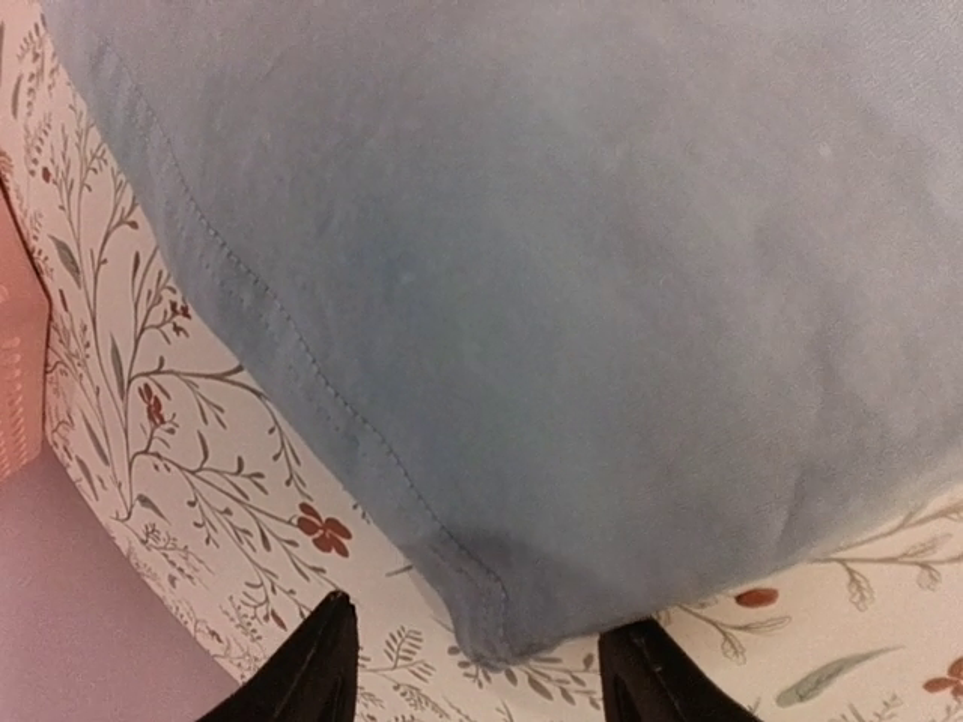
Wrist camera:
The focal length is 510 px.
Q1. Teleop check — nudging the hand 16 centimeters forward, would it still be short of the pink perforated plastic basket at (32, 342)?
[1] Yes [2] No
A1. [2]

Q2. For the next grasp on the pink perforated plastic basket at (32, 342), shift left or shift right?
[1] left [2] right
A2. [1]

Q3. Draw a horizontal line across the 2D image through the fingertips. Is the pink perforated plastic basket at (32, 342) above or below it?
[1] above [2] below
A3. [1]

